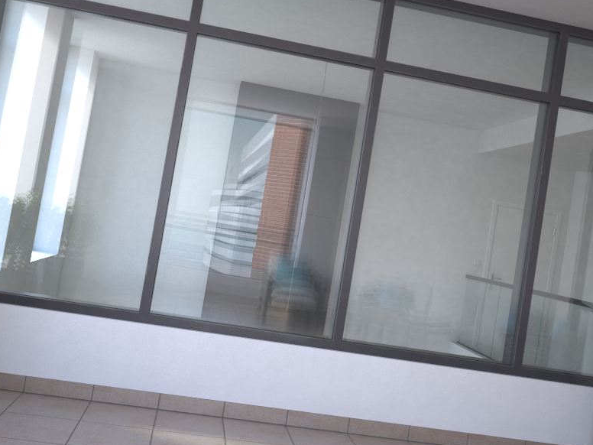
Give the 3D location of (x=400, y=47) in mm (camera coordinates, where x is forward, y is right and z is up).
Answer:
(4457, 691, 1157)

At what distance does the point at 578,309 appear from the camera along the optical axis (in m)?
4.65

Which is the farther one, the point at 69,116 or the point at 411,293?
the point at 411,293

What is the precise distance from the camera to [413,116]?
447 cm

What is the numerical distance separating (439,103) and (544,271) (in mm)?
1338

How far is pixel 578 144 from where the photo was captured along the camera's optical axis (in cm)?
464

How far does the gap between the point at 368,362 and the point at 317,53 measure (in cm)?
202

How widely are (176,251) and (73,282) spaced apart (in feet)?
2.12

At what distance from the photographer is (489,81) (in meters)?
4.52

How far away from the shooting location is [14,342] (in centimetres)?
405

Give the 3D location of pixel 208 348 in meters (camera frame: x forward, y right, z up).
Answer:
(4.22, -0.55, -0.78)

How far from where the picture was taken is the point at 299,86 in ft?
14.3

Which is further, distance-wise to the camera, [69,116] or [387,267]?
[387,267]

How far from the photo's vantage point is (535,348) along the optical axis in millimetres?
4602

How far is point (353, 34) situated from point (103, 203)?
194 centimetres

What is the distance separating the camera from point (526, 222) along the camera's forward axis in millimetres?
4588

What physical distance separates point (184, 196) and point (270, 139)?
0.66 metres

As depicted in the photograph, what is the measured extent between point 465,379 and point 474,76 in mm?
2002

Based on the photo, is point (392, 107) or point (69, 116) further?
point (392, 107)

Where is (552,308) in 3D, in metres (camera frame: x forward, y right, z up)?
(4.62, 1.73, -0.58)

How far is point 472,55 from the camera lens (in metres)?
4.53
